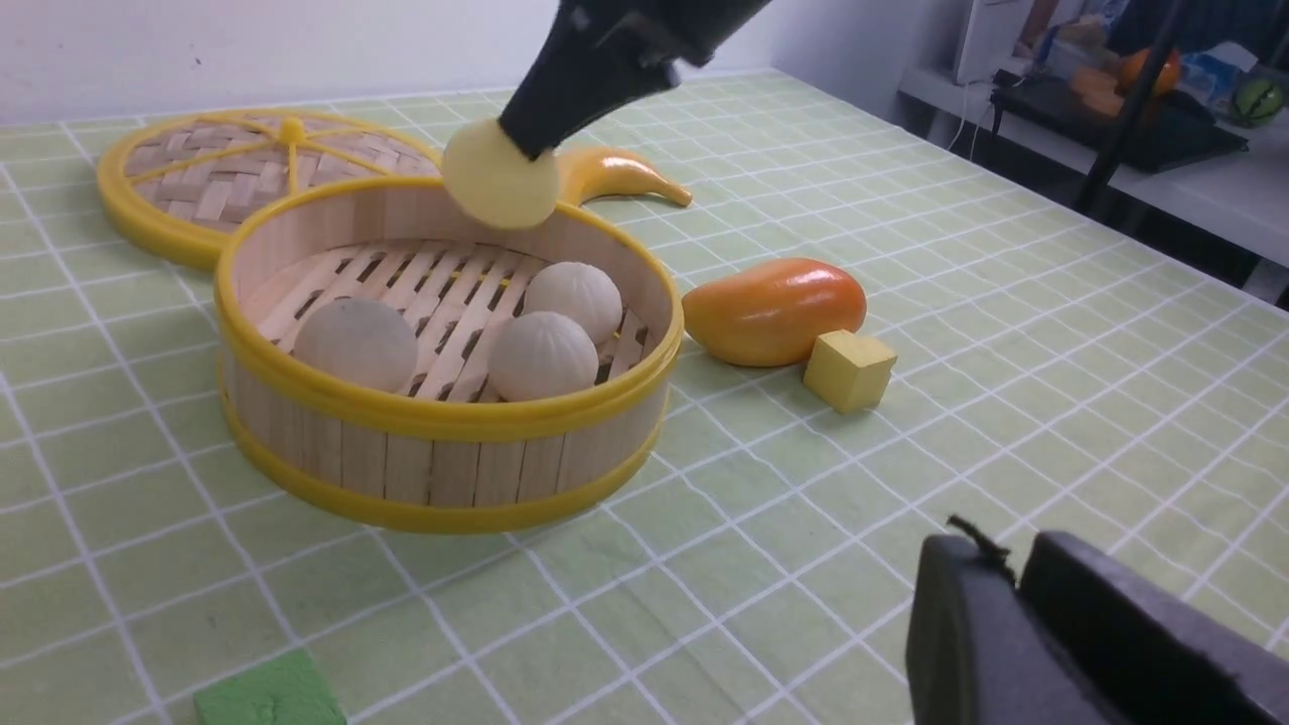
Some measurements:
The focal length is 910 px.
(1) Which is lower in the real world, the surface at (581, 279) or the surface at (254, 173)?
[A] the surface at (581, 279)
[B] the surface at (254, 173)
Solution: B
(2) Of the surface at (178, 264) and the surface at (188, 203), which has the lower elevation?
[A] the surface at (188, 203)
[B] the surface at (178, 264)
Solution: B
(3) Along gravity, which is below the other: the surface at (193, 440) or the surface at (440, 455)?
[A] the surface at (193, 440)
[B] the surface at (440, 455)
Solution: A
